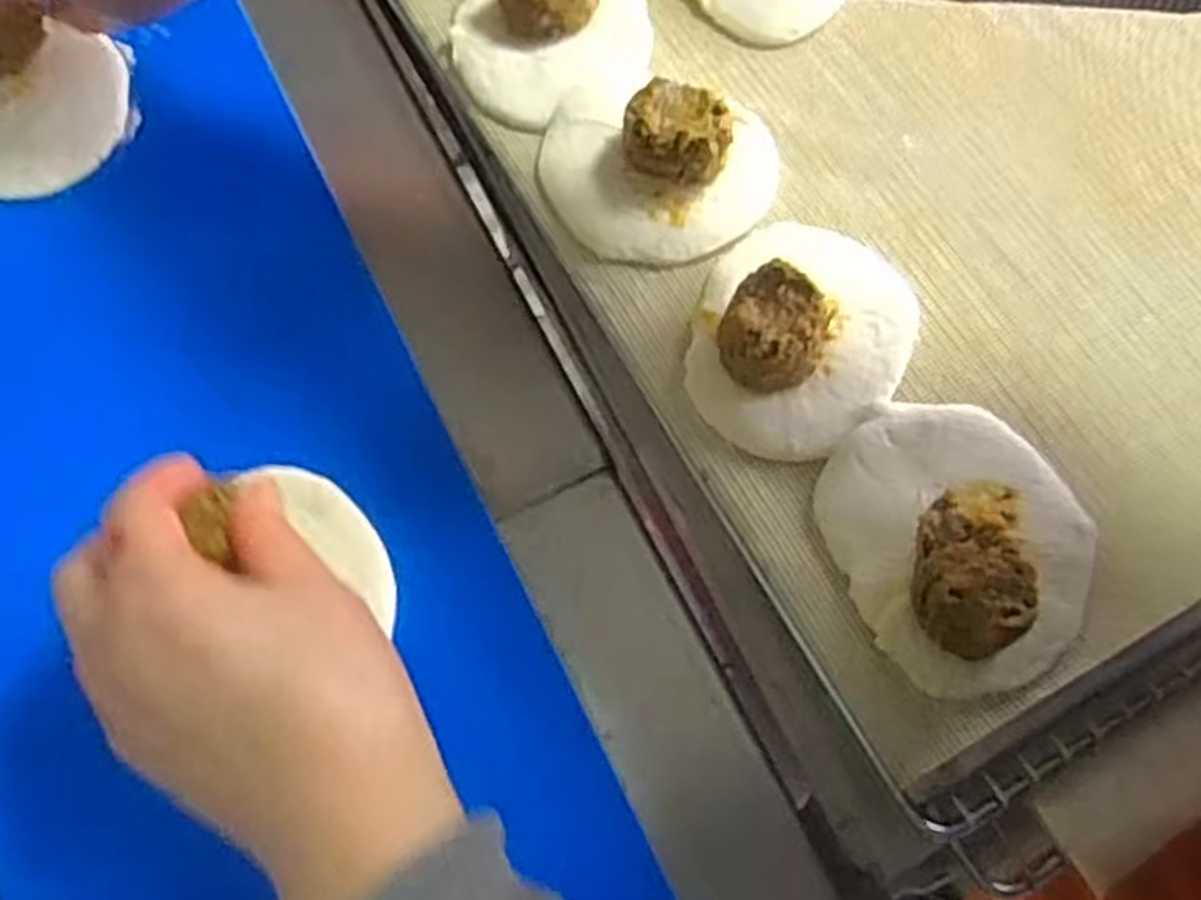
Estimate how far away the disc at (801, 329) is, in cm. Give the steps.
Opposite edges: (795, 222), (795, 465)
True size: about 9.1 cm
Size in pixels = 465 - 222 = 243 px
Focal length: about 990 px
Depth = focal length * true size / size in pixels = 990 * 9.1 / 243 = 37.1 cm
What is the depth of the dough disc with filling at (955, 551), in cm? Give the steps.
Opposite edges: (953, 405), (953, 702)
True size: about 10.2 cm
Size in pixels = 702 - 405 = 297 px
Depth = focal length * true size / size in pixels = 990 * 10.2 / 297 = 34.0 cm
